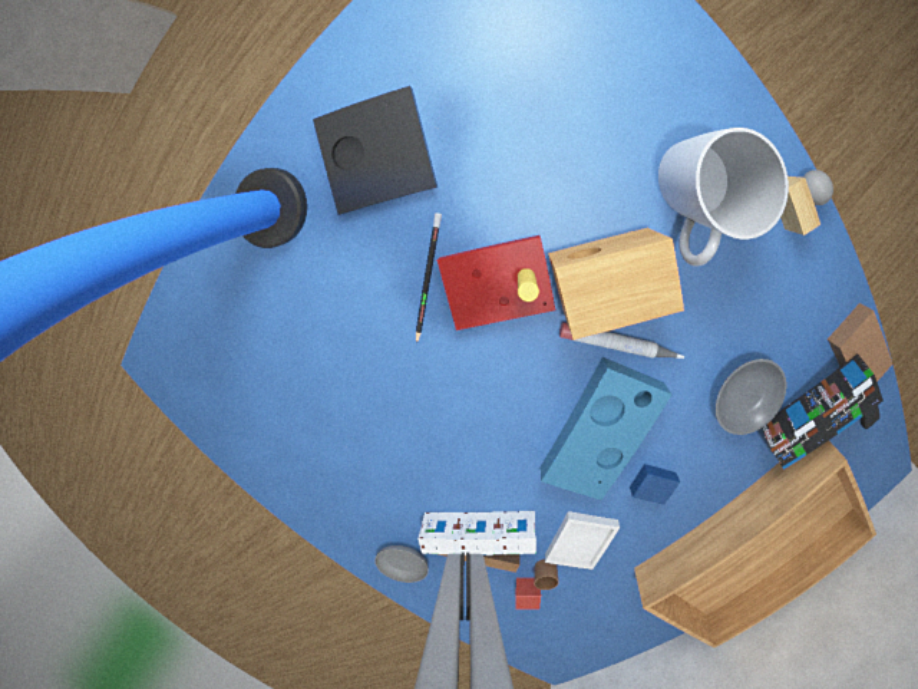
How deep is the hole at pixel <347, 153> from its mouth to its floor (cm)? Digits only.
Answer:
1
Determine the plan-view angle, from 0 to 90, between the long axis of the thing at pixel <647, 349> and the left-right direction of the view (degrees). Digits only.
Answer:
10
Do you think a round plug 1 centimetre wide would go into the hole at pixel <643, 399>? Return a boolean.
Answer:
true
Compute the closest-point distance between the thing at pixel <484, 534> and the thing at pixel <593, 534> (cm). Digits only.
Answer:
4
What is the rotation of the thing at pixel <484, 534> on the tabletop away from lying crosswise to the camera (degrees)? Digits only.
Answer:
7
